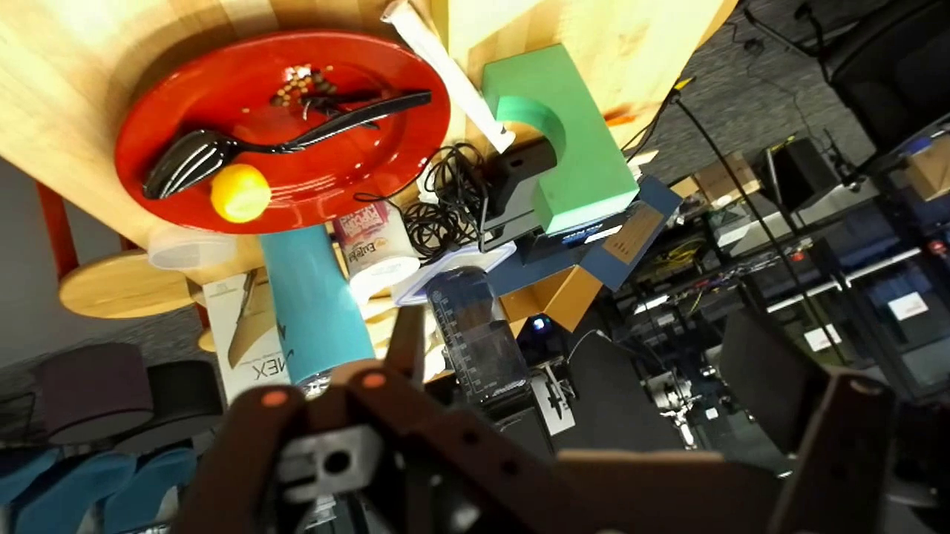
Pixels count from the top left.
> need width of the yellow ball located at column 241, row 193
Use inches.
Approximately 1.9 inches.
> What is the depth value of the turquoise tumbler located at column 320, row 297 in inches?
Approximately 22.1 inches.
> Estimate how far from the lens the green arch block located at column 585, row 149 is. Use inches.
Approximately 17.5 inches.
